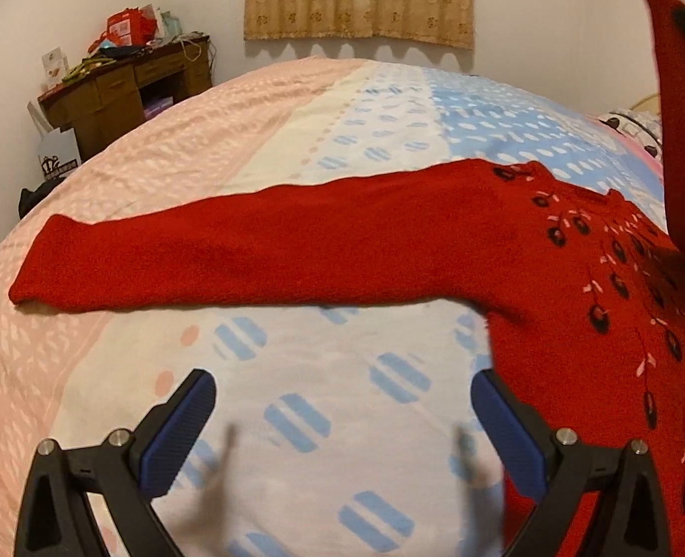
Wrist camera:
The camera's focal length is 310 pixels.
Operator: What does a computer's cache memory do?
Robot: It keeps frequently used data close to the processor so it can be reached faster.
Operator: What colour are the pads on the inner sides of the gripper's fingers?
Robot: Dark blue
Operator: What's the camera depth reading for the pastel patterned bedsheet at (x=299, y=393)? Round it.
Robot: around 5 inches
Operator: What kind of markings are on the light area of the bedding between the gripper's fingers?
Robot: Blue striped spots
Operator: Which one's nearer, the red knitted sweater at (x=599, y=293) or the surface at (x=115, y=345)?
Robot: the surface at (x=115, y=345)
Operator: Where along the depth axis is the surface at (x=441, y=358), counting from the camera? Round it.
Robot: around 6 inches
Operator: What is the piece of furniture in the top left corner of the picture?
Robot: It is a wooden desk with things piled on top.
